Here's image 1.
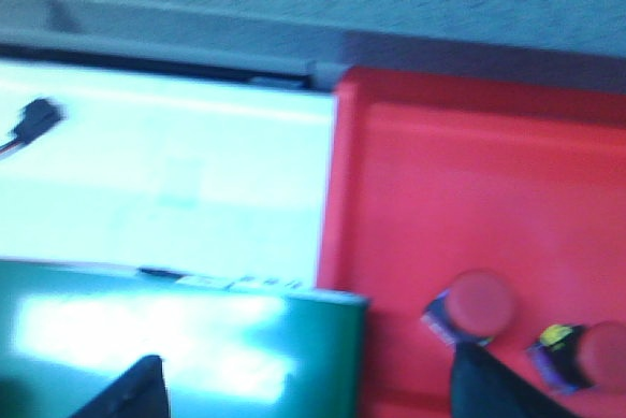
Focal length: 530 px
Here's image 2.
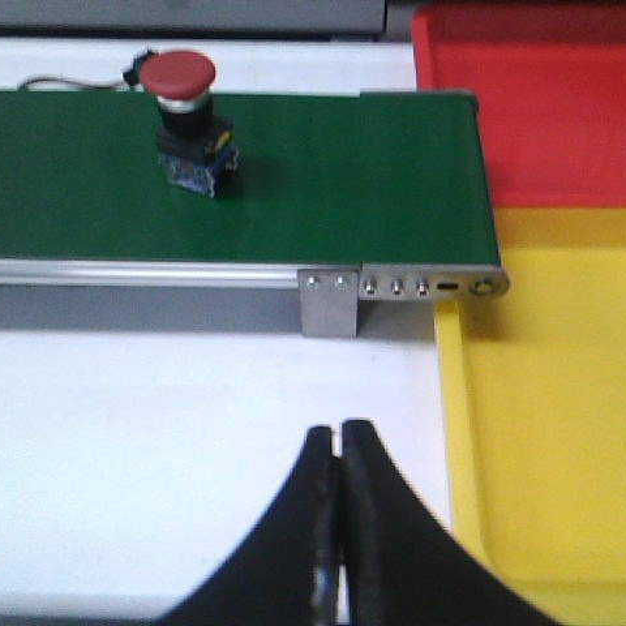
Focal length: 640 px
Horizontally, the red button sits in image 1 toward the right.
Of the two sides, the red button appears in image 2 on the left.
